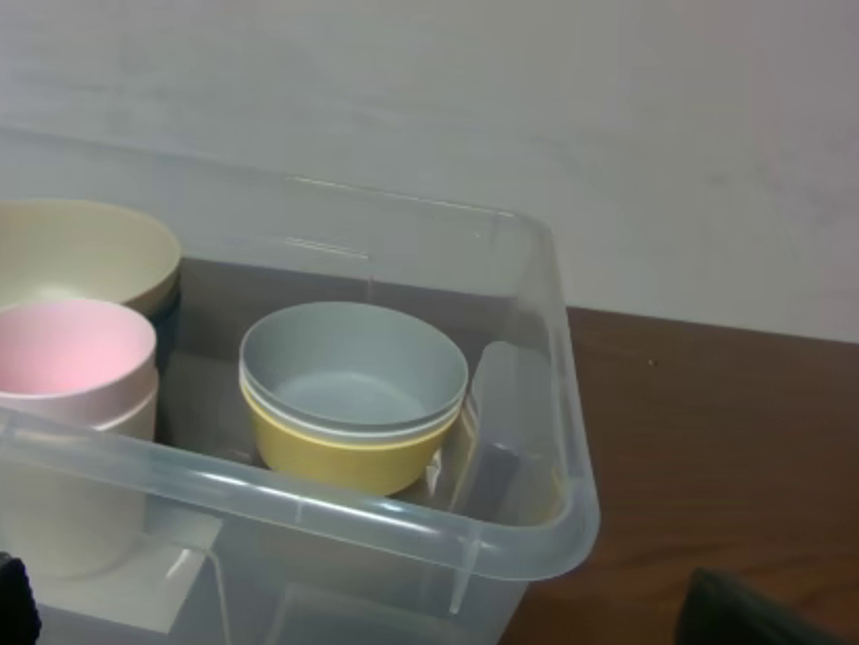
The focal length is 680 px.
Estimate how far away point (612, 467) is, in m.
0.404
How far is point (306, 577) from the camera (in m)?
0.180
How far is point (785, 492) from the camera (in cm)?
39.9
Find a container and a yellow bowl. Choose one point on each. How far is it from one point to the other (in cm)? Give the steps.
Container: pixel (302, 606), depth ≈ 18.9 cm
Yellow bowl: pixel (377, 469), depth ≈ 31.0 cm
Gap in the image plane ≈ 3.4 cm
Depth gap = 31.0 − 18.9 = 12.1 cm
Straight-line distance = √(gap in the image plane² + depth gap²) = √(3.4² + 12.1²) = 12.6 cm
